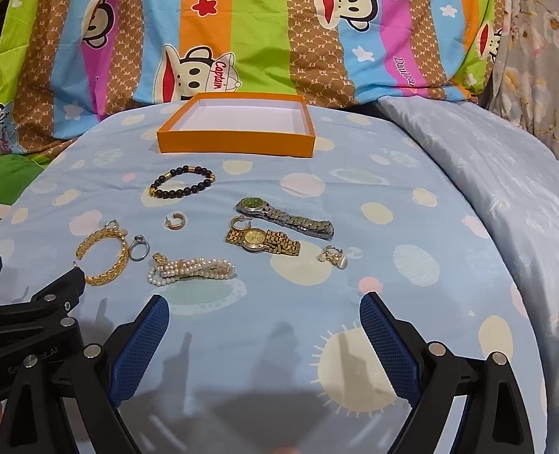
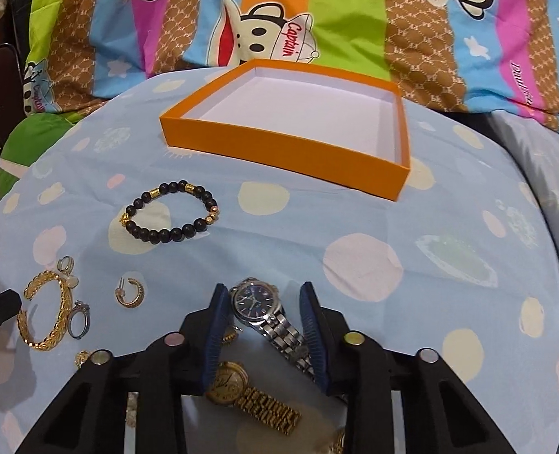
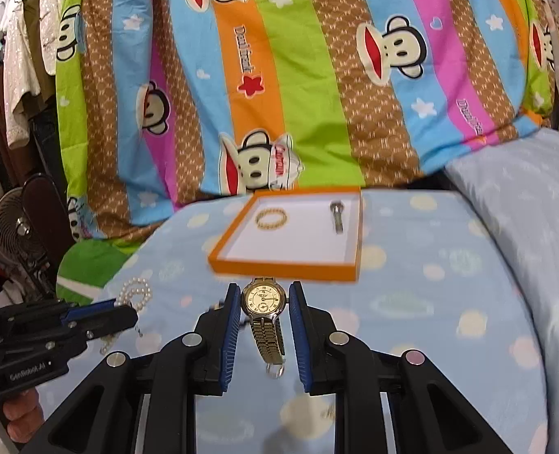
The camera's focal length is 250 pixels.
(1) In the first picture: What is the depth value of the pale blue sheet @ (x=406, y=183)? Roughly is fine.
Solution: 30 cm.
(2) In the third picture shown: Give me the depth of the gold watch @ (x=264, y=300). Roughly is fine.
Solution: 11 cm.
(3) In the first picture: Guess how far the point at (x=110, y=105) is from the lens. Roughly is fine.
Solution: 51 cm.
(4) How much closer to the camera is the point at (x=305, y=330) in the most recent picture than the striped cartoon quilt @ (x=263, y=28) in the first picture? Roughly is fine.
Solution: 41 cm.
